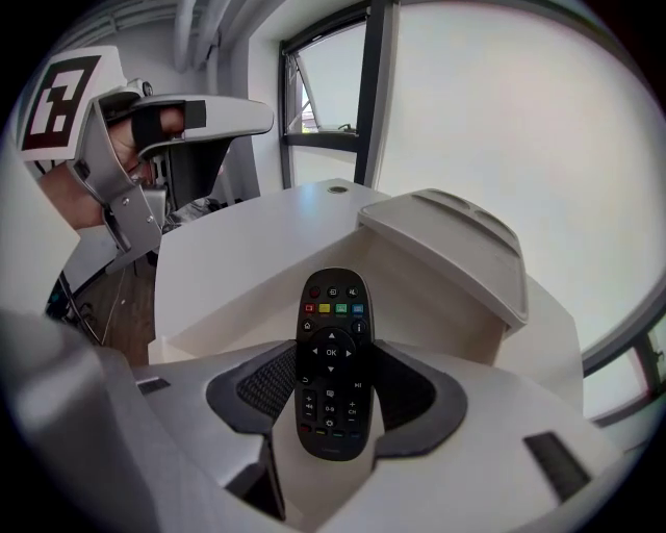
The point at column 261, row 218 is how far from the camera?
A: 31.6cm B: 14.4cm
A
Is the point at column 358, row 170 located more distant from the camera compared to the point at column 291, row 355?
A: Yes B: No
A
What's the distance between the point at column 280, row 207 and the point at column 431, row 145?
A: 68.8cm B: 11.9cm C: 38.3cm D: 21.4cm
A
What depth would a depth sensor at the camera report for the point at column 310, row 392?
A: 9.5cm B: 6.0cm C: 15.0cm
A
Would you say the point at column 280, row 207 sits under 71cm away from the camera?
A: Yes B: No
A
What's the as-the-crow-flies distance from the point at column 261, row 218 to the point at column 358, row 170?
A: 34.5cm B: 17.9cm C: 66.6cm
C
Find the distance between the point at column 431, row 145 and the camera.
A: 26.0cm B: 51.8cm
B
